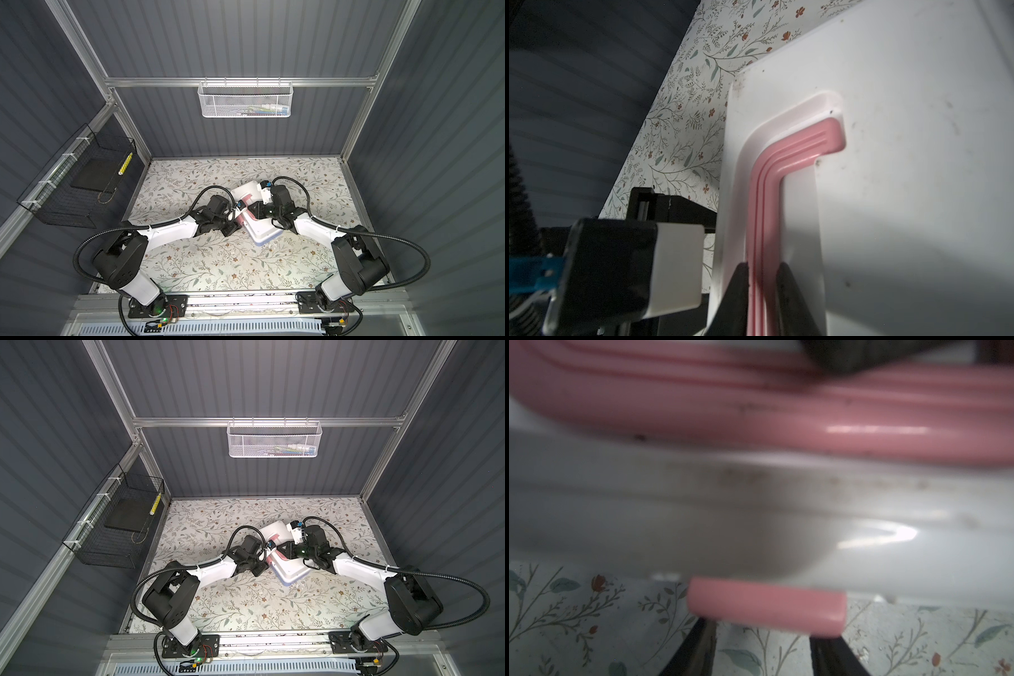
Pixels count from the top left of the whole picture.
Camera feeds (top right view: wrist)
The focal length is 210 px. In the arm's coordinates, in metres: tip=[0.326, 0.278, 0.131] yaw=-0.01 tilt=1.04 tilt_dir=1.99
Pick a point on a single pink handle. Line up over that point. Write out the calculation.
Single pink handle: at (766, 180)
Going straight down, the gripper lands at: (760, 274)
Gap right in the image ≈ 0.003 m
Gap up in the image ≈ 0.042 m
Image right, in the arm's axes = (cos(yaw), sin(yaw)) = (cos(-0.01), sin(-0.01)) = (1.000, -0.010)
Image up, in the arm's axes = (-sin(yaw), cos(yaw)) = (0.010, 1.000)
Move = gap right × image right + gap up × image up = 0.003 × (1.000, -0.010) + 0.042 × (0.010, 1.000) = (0.003, 0.042) m
Target = tip + move = (0.326, 0.278) + (0.003, 0.042) = (0.329, 0.320) m
Distance to move = √(0.003² + 0.042²) = 0.042 m
Lined up before the move (within 0.02 m)? 0.042 ≥ 0.02, so no
